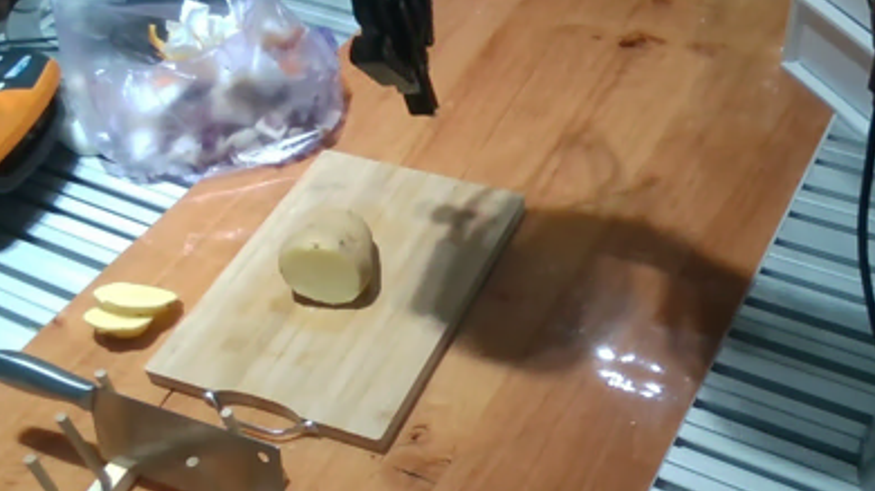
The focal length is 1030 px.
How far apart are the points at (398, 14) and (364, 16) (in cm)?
2.8
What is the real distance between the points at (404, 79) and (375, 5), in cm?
6.2
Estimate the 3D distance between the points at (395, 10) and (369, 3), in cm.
2.6
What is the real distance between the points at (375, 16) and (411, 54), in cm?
5.6
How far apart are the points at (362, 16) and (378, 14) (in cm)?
1.3
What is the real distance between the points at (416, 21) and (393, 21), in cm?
3.3
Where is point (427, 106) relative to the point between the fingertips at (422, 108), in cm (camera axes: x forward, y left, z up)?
-1.7, -0.6, -0.2
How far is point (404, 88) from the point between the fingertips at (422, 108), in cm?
3.4
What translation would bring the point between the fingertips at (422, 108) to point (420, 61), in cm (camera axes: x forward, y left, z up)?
-2.5, -0.1, 3.3
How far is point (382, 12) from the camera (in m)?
0.75
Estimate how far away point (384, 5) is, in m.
0.75
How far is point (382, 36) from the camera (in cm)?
77.2
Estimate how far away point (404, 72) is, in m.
0.78
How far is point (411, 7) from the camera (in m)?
0.79
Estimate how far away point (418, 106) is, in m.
0.82
